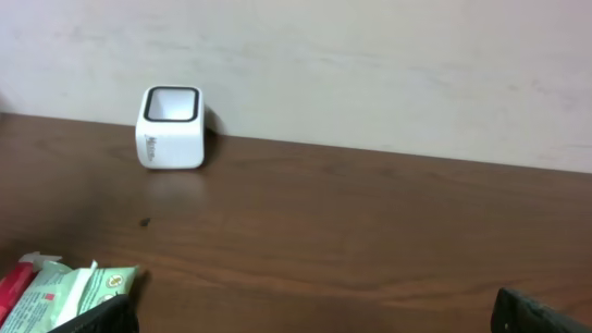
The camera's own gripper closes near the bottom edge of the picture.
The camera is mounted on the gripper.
When the scanner located at (171,126) and the green packet located at (56,305) are compared by distance to the fingertips, the closer is the green packet.
